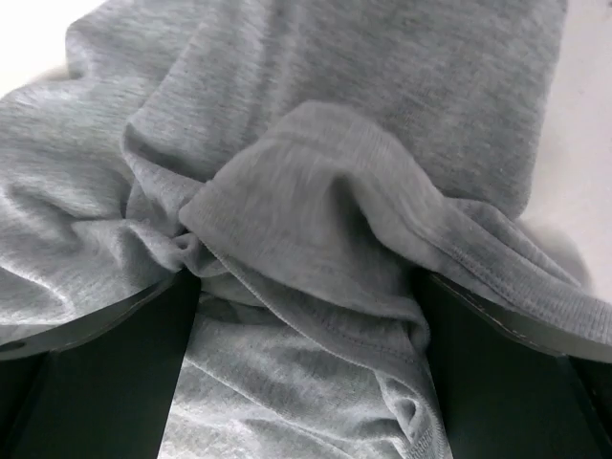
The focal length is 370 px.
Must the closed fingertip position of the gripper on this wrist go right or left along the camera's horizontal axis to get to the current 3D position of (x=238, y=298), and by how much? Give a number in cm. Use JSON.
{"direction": "left", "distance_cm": 2.3}

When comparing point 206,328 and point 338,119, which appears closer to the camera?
point 338,119

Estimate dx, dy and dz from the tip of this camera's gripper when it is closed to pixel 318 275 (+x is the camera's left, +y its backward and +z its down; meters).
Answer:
(-0.005, 0.043, -0.006)

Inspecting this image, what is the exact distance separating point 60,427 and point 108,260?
63 mm

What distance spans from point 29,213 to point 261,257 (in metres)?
0.084

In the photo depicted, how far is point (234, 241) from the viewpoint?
10.6 centimetres

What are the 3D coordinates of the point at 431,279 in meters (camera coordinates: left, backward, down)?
(-0.040, -0.120, 0.015)

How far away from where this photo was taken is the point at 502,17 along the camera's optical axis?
10.8 centimetres

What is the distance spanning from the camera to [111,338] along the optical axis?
87mm

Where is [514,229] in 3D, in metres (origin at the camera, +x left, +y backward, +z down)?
(-0.068, -0.121, -0.001)

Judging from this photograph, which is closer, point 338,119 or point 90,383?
point 90,383

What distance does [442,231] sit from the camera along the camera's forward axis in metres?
0.111

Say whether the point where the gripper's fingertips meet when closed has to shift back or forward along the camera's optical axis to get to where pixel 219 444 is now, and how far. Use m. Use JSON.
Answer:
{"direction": "forward", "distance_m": 0.024}

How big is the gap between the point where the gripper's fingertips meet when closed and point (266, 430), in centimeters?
7.0

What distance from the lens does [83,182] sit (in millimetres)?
130

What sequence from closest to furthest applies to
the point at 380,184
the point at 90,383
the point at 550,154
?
1. the point at 90,383
2. the point at 380,184
3. the point at 550,154

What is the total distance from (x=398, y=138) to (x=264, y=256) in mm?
58

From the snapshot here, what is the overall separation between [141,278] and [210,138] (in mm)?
52

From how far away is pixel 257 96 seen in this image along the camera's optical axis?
4.74 inches

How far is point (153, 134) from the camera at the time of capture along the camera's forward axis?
0.406ft

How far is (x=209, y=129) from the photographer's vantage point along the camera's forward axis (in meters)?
0.123

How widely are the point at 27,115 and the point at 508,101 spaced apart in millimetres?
164

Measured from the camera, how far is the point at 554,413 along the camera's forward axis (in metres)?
0.065

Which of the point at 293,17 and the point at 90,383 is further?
the point at 293,17

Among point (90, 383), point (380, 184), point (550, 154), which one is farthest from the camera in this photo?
point (550, 154)

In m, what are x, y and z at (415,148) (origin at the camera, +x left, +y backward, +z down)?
(-0.035, -0.121, -0.028)

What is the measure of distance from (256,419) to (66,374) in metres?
0.102
